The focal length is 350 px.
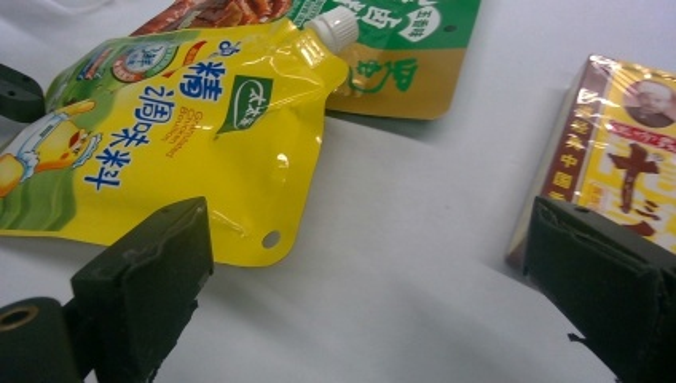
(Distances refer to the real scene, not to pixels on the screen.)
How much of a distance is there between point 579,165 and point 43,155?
0.238 meters

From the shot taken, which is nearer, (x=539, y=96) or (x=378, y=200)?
(x=378, y=200)

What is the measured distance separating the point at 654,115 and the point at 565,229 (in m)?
0.124

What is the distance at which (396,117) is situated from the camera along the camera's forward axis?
7.15 inches

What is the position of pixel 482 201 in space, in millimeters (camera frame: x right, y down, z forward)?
(68, 5, 162)

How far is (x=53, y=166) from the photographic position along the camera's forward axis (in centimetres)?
15.8

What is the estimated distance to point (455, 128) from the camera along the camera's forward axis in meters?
0.186

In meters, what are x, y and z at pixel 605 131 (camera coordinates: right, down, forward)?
(0.115, -0.026, 0.148)

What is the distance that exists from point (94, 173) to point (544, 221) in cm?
17.1

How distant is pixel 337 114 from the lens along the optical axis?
0.198 metres

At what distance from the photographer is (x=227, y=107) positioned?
0.164 meters

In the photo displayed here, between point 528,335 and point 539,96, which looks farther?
point 539,96

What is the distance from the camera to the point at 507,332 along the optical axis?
13.1 centimetres

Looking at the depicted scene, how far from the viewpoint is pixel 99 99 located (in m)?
0.178

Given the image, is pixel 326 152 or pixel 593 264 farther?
pixel 326 152

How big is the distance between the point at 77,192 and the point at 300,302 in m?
0.109

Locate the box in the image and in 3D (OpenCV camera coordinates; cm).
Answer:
(628, 168), at (11.6, -0.9, 13.7)

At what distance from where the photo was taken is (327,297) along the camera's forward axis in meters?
0.143
